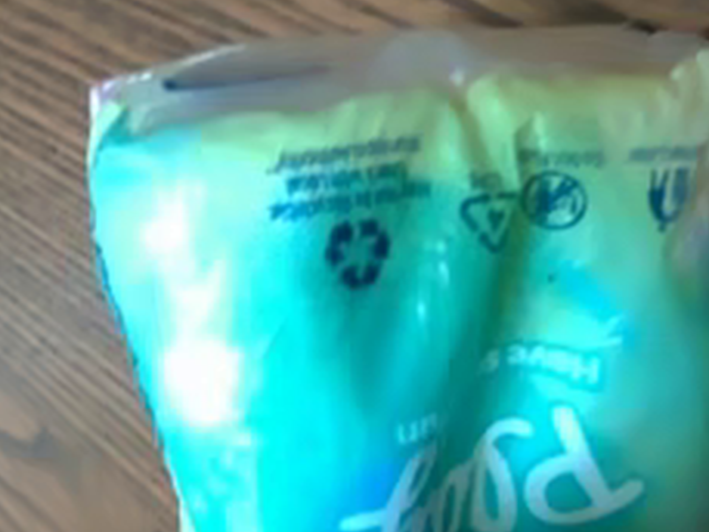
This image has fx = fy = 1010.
Prompt: So is the spot at (614, 66) further from the camera than 0.04m, would you say? Reply YES or NO.
Response: YES.

Prompt: I need the actual distance from the spot at (369, 255) to the spot at (447, 320), not the on-screen one.
Response: 0.008m.

Prompt: Let me know how far beyond the spot at (425, 298) the spot at (617, 29) sits along the viewing direction.
Response: 0.020m.

Prompt: Give the depth of the spot at (447, 320) relative to the camera.
Response: 0.074m.

Prompt: The spot at (679, 168) — depth?
Response: 0.079m.

Prompt: Could you estimate how far the spot at (369, 255) is from the camera?
Response: 0.071m.

Prompt: Report the depth value at the spot at (261, 211).
Response: 0.069m.

Prompt: What is the direct line distance between the spot at (679, 168) and the spot at (425, 298)?
Response: 0.023m.

